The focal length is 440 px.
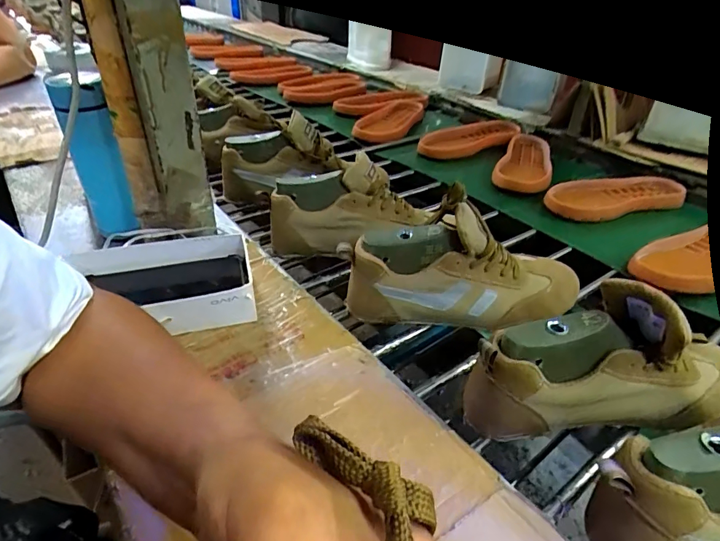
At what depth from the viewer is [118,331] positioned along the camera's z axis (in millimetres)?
281

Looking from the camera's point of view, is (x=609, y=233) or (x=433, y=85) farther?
(x=433, y=85)

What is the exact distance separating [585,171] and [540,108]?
30.4 cm

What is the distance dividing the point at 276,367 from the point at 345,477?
273 millimetres

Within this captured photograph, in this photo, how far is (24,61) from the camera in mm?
1093

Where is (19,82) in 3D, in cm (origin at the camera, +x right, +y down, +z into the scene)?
(-81.4, -45.0, 105.2)

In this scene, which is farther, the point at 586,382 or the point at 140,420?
the point at 586,382

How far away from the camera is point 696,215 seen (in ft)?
2.80

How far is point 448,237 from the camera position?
0.48 m

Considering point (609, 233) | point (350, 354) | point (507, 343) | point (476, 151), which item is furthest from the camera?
point (476, 151)

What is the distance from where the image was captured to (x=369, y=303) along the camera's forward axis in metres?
0.51

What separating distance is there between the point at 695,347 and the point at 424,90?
1.11 m

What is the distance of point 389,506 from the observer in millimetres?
150

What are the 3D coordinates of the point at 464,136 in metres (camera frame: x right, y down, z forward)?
(0.256, -0.328, 1.077)

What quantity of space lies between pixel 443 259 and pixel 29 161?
28.44 inches

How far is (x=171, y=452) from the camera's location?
0.19m

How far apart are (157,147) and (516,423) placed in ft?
1.48

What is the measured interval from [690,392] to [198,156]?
544mm

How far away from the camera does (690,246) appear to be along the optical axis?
701mm

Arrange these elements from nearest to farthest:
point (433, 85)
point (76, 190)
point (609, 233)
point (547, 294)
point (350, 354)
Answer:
point (350, 354) → point (547, 294) → point (76, 190) → point (609, 233) → point (433, 85)

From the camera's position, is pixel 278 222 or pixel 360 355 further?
pixel 278 222

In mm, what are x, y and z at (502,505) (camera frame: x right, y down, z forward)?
(102, 168, 315)

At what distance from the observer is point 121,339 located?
10.85 inches
